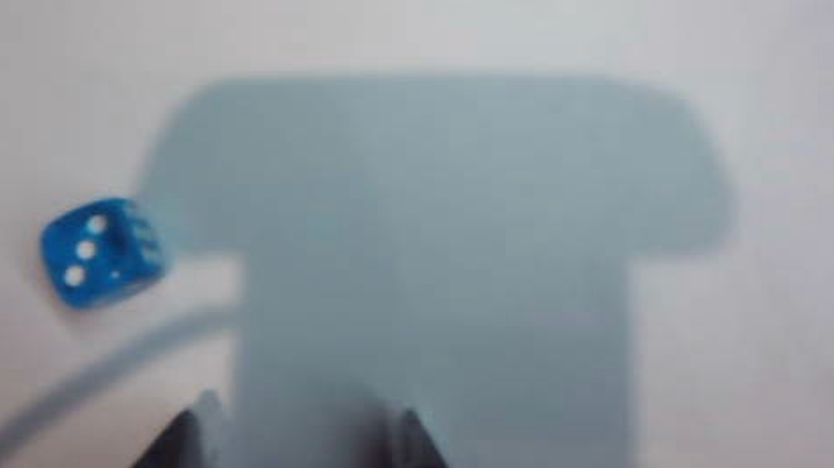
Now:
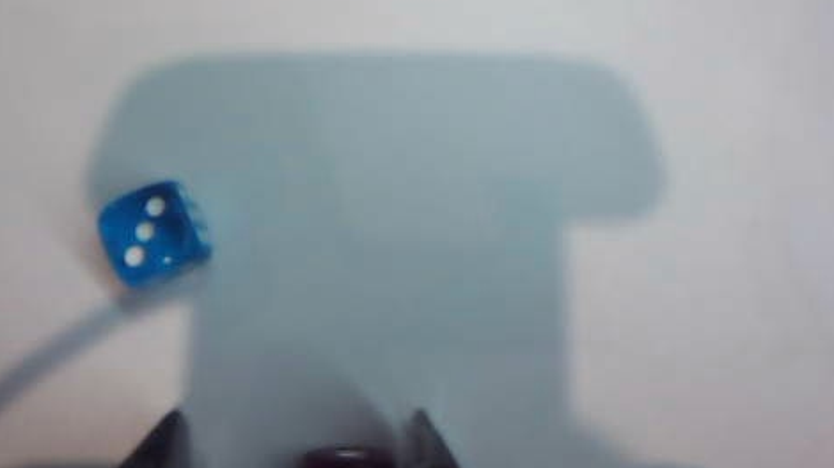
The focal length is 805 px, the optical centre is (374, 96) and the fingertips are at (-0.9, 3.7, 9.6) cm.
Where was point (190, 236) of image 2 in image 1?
[134, 255]
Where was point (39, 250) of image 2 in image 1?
out of view
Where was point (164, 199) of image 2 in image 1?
[106, 217]
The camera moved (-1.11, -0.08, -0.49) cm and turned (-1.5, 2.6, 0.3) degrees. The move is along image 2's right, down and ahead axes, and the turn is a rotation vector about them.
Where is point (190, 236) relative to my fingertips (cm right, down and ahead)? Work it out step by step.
Same point in image 1: (134, 255)
Lens distortion: small
Corrected for the turn = (134, 255) rotated by (1.5, -2.6, -0.3) degrees = (96, 237)
Shift in x = 96 - 190 = -94 px
Pixels from centre = 96 - 374 = -278 px
Depth = (focal length * move right - pixels from centre * move ahead) / shift = (805 * (-1.11) - (-278) * (-0.49)) / (-94) = (-893.55 - 136.22) / (-94) = -1029.77 / (-94) = 11.0 cm
Right of the camera = (x - centre x) * depth / focal length = (190 - 374) * 11.0 / 805 = -2.5 cm
Down from the camera = (y - centre y) * depth / focal length = (236 - 96) * 11.0 / 805 = 1.9 cm
From the fingertips = (right, down, depth) - fingertips = (-2.5, 1.9, 11.0) - (-0.9, 3.7, 9.6) = (-1.6, -1.8, 1.4) cm
If I closed now, would that point be between the fingertips? no
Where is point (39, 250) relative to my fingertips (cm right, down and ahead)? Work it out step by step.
Same point in image 1: out of view, so can't triangulate
Depth by eye ≈ 11.9 cm
Right of the camera = (x - centre x) * depth / focal length = (39 - 374) * 11.9 / 805 = -5.0 cm
Down from the camera = (y - centre y) * depth / focal length = (250 - 96) * 11.9 / 805 = 2.3 cm
From the fingertips = (right, down, depth) - fingertips = (-5.0, 2.3, 11.9) - (-0.9, 3.7, 9.6) = (-4.1, -1.4, 2.3) cm
If I closed now, would that point be between the fingertips? no
